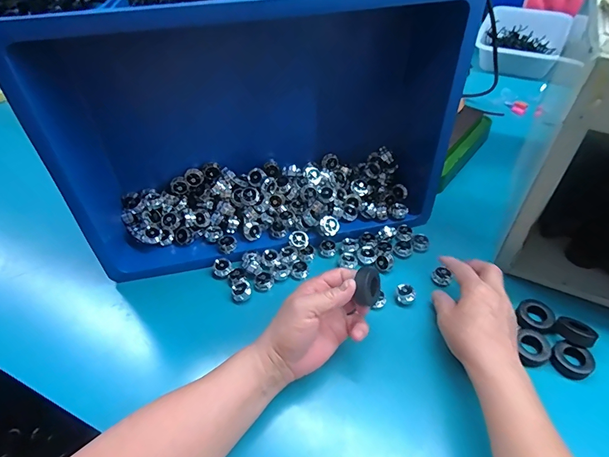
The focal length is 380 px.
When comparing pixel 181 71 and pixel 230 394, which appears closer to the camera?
pixel 230 394

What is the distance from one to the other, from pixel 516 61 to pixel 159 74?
76.2cm

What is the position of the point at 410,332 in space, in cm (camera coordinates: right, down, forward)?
(12.5, 12.2, 45.0)

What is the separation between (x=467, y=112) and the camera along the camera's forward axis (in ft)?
2.261

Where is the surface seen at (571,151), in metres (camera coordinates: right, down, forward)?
(0.255, -0.073, 0.361)

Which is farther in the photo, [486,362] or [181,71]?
[181,71]

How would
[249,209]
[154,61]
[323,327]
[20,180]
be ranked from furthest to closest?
[20,180], [249,209], [154,61], [323,327]

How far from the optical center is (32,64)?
343 millimetres

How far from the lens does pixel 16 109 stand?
1.257ft

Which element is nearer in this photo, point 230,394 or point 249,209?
point 230,394

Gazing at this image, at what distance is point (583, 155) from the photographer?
68.0cm

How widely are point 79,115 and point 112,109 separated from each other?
0.038 meters

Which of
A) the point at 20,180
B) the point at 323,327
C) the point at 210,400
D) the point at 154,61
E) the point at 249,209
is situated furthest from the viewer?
the point at 20,180

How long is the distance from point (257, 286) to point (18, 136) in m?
0.952

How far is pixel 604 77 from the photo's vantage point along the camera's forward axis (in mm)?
314

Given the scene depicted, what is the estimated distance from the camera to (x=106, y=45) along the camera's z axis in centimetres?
35.9

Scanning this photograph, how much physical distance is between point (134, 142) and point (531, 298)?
21.75 inches

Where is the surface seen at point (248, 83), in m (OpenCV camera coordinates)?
(-0.077, -0.199, 0.507)

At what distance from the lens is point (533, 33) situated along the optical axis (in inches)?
36.16

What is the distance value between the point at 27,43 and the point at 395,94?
421 mm

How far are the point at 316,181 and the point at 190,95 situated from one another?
20.8cm

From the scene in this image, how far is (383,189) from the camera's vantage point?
56.5 centimetres

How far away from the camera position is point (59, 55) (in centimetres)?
34.5
